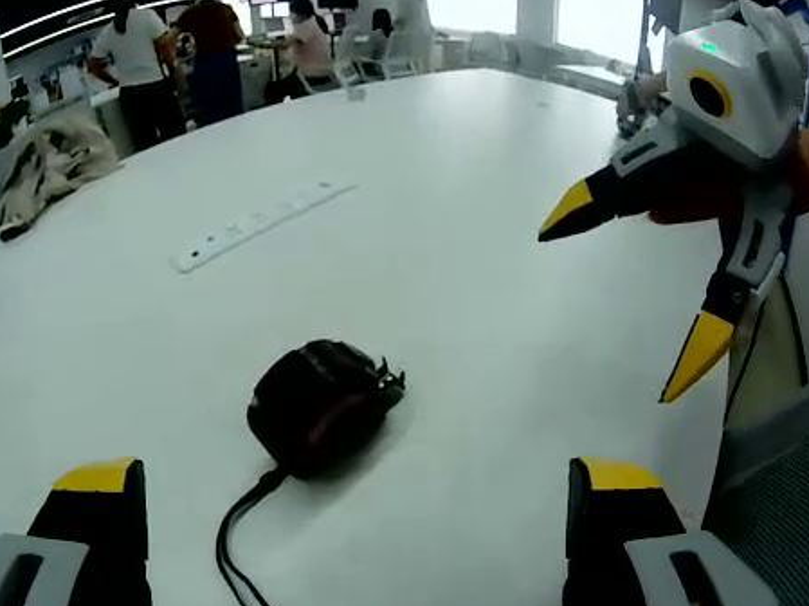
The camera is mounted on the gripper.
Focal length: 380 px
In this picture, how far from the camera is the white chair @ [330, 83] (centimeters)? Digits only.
282.7
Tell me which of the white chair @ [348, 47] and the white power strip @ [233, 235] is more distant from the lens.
white chair
